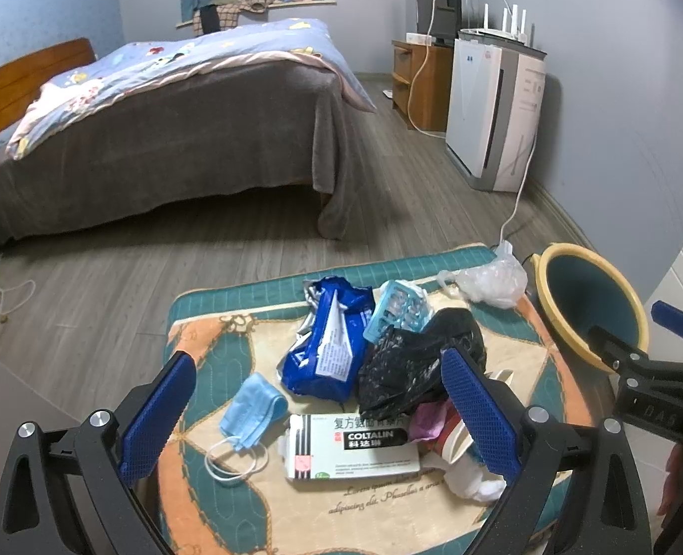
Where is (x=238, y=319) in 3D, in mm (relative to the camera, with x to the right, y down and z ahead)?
(-134, 56, 381)

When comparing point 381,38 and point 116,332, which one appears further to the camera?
point 381,38

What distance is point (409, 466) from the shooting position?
25.0 centimetres

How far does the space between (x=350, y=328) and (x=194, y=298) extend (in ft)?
0.744

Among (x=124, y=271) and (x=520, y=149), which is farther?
(x=520, y=149)

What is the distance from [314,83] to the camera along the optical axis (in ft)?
2.023

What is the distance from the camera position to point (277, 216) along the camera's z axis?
944 millimetres

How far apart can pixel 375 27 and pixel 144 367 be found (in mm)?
3338

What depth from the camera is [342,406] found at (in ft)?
1.037

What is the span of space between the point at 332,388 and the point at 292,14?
3.297 m

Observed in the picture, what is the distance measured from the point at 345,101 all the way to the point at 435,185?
50.9 centimetres

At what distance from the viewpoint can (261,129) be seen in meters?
0.687

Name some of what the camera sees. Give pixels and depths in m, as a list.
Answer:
- big bed (161, 127): 0.658 m

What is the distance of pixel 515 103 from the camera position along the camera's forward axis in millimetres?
813

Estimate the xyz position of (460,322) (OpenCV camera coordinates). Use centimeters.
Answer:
(11.8, 4.5, 28.5)

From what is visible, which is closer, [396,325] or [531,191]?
[396,325]

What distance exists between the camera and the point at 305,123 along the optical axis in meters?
0.677

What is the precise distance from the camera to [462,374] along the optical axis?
9.6 cm
